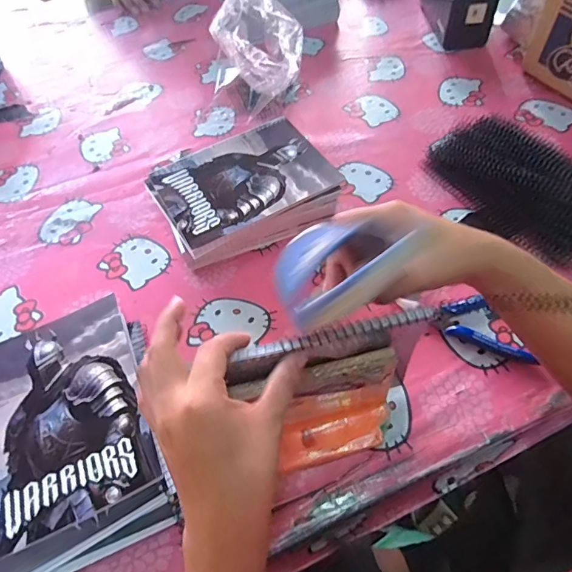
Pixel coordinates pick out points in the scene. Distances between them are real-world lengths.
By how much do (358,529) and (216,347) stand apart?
0.271 meters

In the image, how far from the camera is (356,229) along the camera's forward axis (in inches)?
12.81

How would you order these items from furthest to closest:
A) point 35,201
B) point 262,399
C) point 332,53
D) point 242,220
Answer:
point 332,53, point 35,201, point 242,220, point 262,399

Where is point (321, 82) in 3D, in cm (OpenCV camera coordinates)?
(6.2, -35.9, 75.1)

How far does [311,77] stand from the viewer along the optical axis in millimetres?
758

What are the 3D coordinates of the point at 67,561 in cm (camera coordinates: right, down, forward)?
(-17.4, 21.8, 35.8)

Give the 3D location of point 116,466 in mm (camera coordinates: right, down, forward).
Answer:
(-142, 150, 372)

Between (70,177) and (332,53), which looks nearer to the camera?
(70,177)

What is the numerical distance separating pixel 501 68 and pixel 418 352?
0.572 metres

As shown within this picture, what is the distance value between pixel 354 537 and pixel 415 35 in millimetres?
839

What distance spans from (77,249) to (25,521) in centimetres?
32.6

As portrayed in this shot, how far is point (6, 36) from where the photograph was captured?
88.6 cm

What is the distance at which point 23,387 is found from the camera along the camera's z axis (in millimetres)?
420

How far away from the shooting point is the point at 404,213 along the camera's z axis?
0.325 meters

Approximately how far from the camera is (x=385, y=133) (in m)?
0.663

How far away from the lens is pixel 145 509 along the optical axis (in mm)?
369

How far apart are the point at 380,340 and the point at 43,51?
0.930 meters

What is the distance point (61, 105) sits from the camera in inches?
29.74

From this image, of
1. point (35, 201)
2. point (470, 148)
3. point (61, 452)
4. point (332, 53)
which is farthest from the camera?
point (332, 53)

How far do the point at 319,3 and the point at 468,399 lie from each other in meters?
0.790

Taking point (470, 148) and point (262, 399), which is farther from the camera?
point (470, 148)

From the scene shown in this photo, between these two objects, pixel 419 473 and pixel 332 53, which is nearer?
pixel 419 473

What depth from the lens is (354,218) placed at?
325 millimetres
